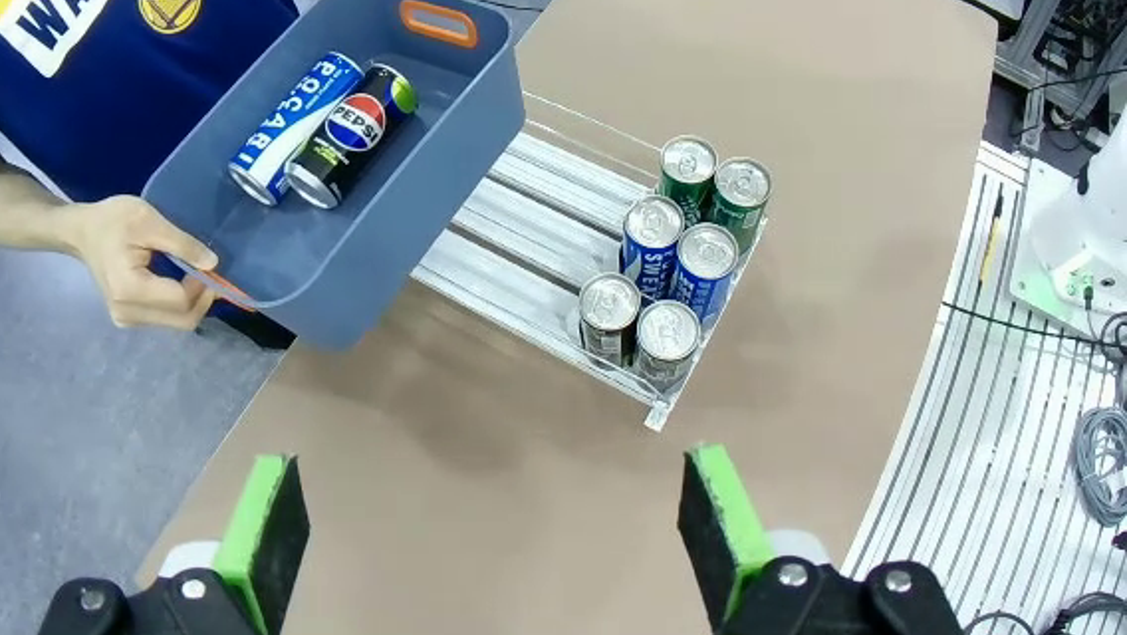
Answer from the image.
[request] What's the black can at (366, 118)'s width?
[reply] approx. 51 mm
